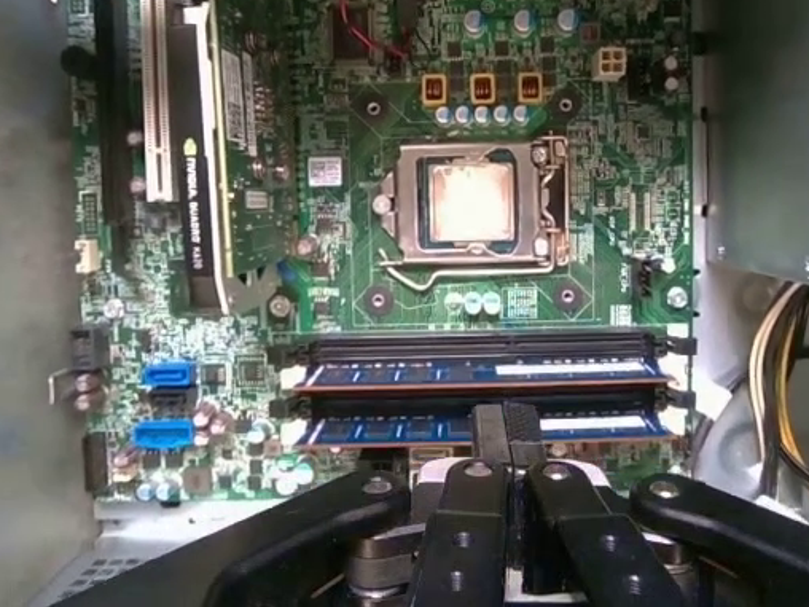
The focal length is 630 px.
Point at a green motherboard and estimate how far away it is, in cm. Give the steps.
Position in the image: (511, 91)
Opposite edges: (76, 187), (690, 177)
Size in the image = sqrt((690 - 76)^2 + (187 - 177)^2) = 614 px
Actual size ≈ 24.3 cm
Distance from the camera = focal length * actual size / size in the image = 630 * 24.3 / 614 = 24.9 cm
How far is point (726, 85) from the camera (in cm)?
23.7
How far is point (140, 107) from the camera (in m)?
0.238
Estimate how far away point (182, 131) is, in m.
0.178
